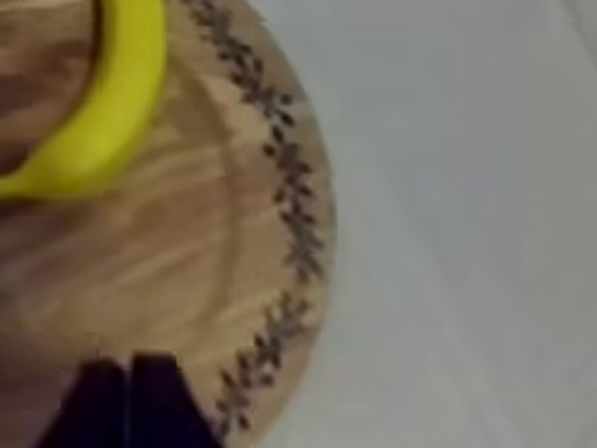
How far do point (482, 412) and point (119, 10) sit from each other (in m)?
0.28

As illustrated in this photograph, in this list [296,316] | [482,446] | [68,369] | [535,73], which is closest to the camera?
[68,369]

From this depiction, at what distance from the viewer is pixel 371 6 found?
0.52 metres

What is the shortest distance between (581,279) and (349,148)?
16.9cm

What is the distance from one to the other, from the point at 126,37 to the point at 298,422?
20.0 centimetres

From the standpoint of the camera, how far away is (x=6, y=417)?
0.39 metres

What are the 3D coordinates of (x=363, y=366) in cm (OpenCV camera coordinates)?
(3.4, 7.2, 47.3)

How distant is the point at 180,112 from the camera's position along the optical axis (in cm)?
45.2

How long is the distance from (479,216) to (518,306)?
55 mm

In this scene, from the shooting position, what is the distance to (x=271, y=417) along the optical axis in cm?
43.2

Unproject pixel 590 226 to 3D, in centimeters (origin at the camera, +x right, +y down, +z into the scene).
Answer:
(17.9, 0.3, 55.5)

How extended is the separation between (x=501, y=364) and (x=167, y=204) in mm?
207

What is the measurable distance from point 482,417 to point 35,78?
29.2 cm

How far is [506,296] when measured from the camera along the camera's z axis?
0.52 metres

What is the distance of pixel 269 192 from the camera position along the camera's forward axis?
45.8cm

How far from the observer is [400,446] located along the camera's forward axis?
18.66 inches

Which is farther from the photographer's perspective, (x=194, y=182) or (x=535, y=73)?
(x=535, y=73)

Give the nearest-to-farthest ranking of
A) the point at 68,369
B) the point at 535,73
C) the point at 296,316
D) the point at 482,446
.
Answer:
the point at 68,369 < the point at 296,316 < the point at 482,446 < the point at 535,73

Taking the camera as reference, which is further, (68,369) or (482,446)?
(482,446)

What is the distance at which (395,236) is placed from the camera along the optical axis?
494mm

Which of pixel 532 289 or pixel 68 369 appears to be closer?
pixel 68 369

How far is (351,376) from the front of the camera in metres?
0.47

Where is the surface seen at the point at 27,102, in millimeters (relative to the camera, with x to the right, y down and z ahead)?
(-125, -56, 422)
